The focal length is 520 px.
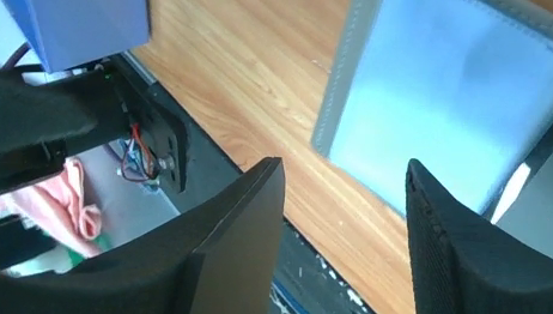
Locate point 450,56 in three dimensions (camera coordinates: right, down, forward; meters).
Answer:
(0.051, -0.029, 0.143)

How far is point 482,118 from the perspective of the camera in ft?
0.480

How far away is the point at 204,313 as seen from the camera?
80 mm

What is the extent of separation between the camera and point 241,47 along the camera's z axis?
28.8 centimetres

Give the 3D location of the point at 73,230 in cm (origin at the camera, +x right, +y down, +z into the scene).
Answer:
(-30.0, 10.7, 85.0)

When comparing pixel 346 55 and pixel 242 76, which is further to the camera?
pixel 242 76

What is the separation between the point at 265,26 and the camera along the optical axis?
259mm

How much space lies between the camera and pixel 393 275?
251 millimetres

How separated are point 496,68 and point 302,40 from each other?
4.62 inches

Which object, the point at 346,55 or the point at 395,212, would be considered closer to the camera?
the point at 346,55

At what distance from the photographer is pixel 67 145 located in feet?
1.491

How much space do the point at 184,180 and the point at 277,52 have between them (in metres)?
0.203

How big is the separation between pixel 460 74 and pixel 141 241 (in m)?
0.099

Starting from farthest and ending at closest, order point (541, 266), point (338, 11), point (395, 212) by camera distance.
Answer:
point (395, 212)
point (338, 11)
point (541, 266)

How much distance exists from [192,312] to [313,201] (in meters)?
0.216

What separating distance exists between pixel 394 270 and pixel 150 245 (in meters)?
0.181

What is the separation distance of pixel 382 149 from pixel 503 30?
2.62 inches

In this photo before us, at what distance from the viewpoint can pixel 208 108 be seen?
357 mm

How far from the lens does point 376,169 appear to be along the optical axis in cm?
19.1

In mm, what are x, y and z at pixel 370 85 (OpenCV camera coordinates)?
(32, -24, 170)

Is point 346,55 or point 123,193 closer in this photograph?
point 346,55

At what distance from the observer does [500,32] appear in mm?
129

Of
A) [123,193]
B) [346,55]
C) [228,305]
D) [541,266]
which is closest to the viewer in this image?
[541,266]
